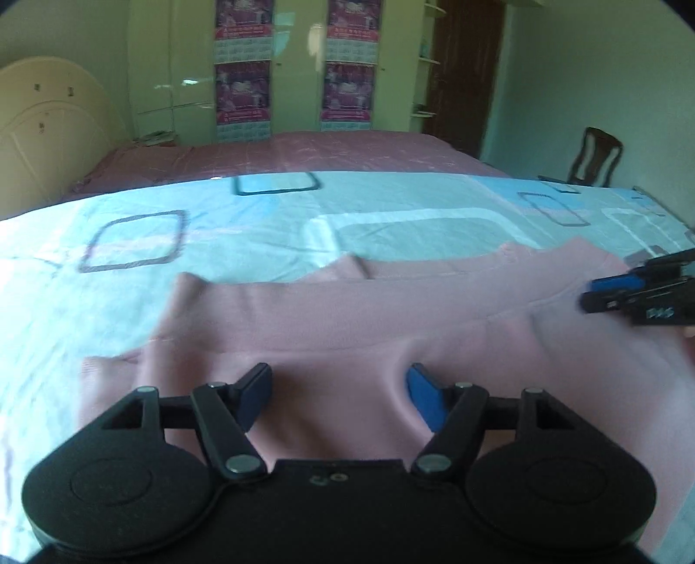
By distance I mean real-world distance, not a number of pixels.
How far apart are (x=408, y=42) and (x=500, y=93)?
142.3 cm

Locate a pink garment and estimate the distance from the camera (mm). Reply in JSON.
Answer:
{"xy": [347, 321], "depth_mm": 189}

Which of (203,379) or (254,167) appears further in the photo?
(254,167)

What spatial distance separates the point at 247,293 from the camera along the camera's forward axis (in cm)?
19.8

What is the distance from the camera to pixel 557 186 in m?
0.523

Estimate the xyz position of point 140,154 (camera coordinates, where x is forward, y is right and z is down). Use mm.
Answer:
(1351, -1050, -741)

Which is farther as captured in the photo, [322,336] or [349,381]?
[322,336]

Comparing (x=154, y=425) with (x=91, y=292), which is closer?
(x=154, y=425)

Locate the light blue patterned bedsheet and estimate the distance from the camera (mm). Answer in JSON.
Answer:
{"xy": [260, 226], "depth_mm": 284}

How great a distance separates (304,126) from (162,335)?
2.431 metres

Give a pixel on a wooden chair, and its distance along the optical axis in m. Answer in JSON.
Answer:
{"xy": [595, 158], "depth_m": 1.805}

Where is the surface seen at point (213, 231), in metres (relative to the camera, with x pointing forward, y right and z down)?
(0.274, -0.114, -0.057)

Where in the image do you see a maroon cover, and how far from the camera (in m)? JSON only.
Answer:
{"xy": [303, 152], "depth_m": 1.335}

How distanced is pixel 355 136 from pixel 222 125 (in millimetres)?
1074

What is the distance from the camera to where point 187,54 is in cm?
156.9

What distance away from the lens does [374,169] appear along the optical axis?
3.855ft

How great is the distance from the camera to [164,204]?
0.314 metres

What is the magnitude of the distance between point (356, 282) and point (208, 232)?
0.148 meters

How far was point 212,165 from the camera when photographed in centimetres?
134.6

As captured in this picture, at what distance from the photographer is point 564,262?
0.271 m

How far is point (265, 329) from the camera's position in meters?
0.178
